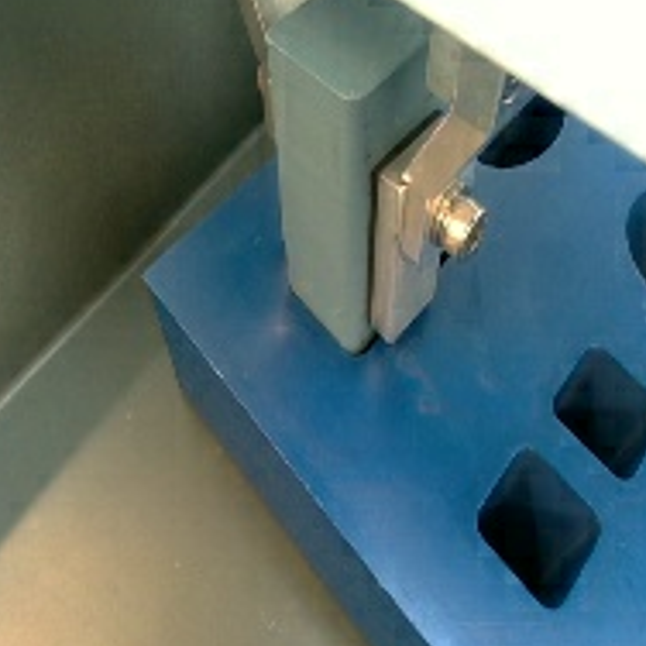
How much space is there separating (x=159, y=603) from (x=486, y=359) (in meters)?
0.109

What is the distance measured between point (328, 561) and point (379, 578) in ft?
0.096

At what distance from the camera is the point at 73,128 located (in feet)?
0.608

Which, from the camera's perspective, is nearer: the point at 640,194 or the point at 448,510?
the point at 448,510

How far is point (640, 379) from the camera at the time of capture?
137mm

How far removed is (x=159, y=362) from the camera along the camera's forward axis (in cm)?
19.3

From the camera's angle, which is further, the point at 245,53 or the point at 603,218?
the point at 245,53

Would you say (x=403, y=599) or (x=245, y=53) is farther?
(x=245, y=53)

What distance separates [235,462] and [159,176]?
0.310ft

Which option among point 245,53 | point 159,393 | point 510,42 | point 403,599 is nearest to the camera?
point 510,42

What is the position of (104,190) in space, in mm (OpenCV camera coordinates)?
(-80, -36, 198)

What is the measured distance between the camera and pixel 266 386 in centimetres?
13.4

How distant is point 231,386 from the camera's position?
0.134 m

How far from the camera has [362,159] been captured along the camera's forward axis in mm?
107

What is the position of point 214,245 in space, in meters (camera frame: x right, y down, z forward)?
(-0.031, -0.016, 0.154)

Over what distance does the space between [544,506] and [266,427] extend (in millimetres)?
72

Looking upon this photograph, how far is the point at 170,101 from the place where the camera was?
211mm

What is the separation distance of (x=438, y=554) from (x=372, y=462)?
0.071ft

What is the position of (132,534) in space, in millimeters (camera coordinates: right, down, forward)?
(-60, 50, 166)

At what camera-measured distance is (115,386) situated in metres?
0.189

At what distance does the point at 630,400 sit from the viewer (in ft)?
0.461

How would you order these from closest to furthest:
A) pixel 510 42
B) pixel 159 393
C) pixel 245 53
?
1. pixel 510 42
2. pixel 159 393
3. pixel 245 53

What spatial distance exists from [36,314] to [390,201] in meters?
0.139
